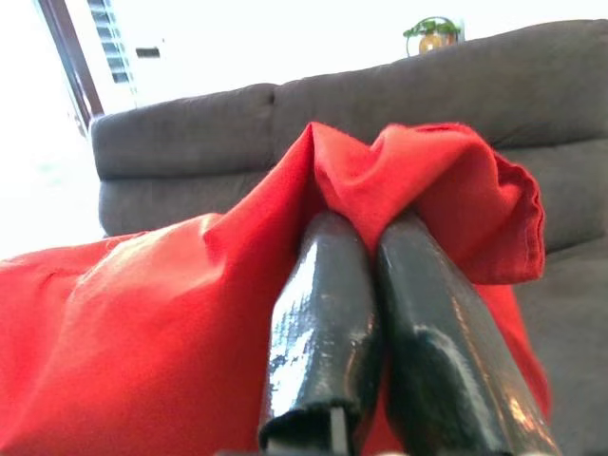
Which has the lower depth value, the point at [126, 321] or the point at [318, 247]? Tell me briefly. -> The nearer one is the point at [318, 247].
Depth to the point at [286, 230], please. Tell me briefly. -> Approximately 3.4 in.
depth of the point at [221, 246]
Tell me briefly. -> It's about 3.5 in away.
